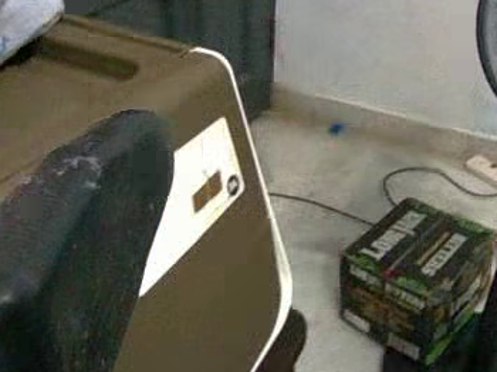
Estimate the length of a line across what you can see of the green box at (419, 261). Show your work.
Physical size ≈ 25.2 cm
Endpoints: (383, 346), (441, 211)
Size in pixels = sqrt((441 - 383)^2 + (346 - 211)^2) = 147 px
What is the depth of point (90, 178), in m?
0.07
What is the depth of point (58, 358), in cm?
6.1
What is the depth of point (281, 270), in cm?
40.2
